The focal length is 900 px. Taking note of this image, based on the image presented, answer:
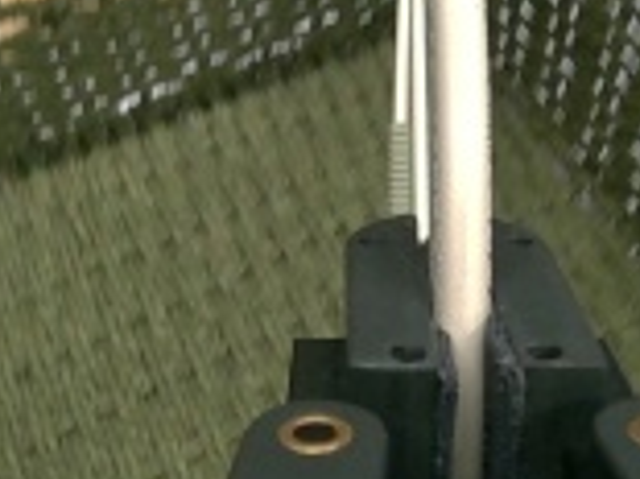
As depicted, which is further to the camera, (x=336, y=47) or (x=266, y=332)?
(x=336, y=47)

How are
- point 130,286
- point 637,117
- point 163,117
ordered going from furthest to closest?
point 163,117
point 130,286
point 637,117

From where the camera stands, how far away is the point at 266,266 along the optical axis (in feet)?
1.00

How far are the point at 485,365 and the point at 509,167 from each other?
25.0 cm

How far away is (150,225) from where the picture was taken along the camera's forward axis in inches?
12.40

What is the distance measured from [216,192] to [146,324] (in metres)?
0.06

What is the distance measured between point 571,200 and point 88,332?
0.564 feet

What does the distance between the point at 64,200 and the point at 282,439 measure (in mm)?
267

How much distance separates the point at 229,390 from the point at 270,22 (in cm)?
14.2

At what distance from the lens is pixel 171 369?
0.28m

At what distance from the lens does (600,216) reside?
310mm

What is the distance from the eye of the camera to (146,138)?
338mm

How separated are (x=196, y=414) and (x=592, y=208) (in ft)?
0.50

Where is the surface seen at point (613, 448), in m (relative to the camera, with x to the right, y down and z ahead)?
(0.023, 0.016, 0.070)

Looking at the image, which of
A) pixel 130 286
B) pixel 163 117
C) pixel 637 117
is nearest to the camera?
pixel 637 117

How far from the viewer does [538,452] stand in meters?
0.08

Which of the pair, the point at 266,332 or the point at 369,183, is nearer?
the point at 266,332

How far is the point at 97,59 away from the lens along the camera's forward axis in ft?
1.03

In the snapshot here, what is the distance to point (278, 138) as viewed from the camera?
336mm

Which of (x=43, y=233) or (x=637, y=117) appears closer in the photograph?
(x=637, y=117)

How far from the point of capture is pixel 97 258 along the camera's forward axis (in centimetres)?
30.8

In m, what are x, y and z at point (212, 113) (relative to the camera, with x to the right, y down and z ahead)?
(-0.041, -0.048, 0.344)

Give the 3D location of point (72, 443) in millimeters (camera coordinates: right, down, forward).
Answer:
(-74, 61, 270)
